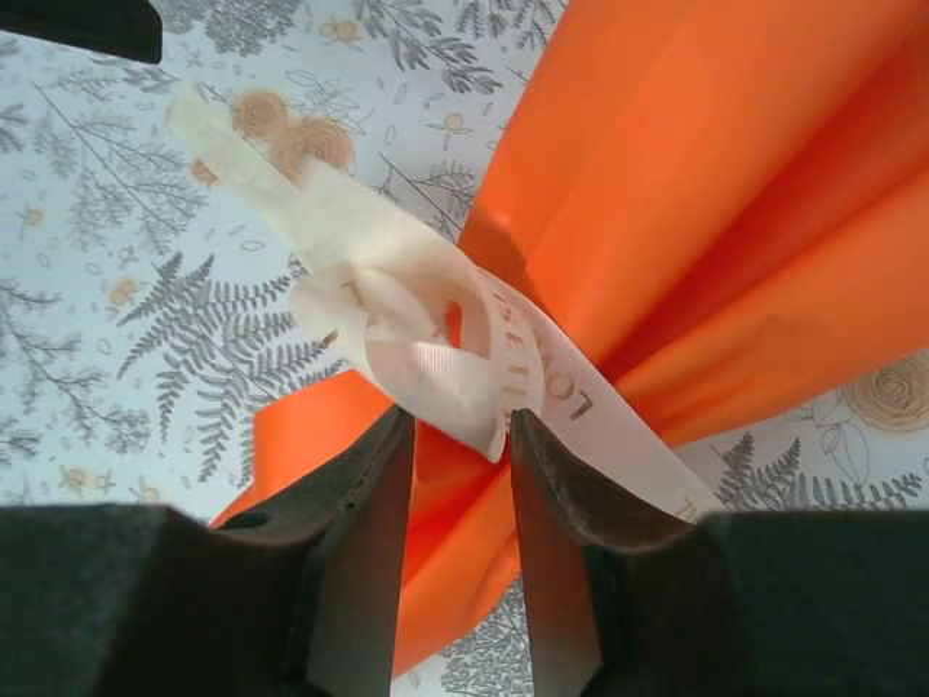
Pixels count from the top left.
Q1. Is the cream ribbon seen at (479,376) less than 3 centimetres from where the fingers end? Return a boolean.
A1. true

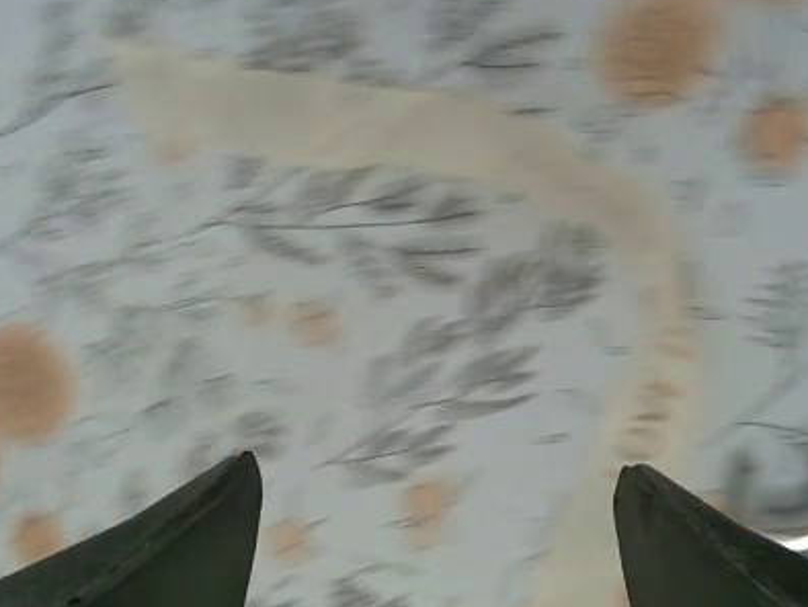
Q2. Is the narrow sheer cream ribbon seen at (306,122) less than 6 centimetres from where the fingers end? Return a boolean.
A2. false

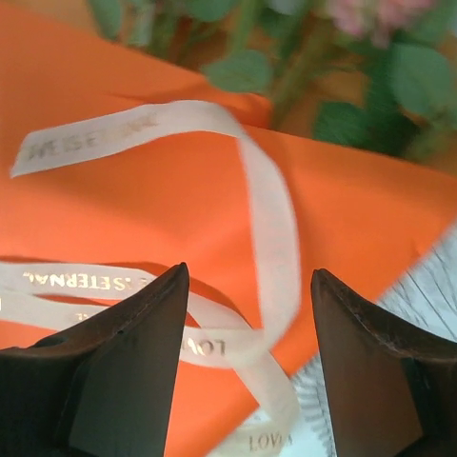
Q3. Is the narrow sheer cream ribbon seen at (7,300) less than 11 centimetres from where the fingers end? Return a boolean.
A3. false

